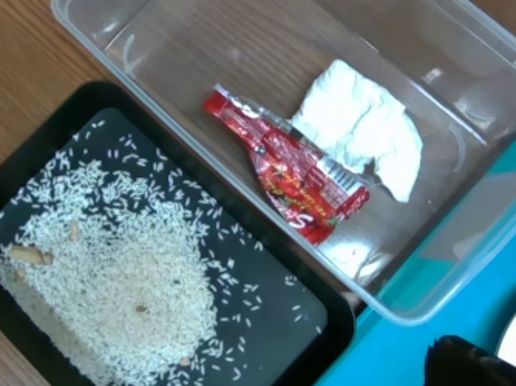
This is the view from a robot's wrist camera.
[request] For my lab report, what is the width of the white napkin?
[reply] Maybe 6.2cm.
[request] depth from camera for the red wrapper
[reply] That's 36.3cm.
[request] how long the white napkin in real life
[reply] Roughly 9.9cm at its longest.
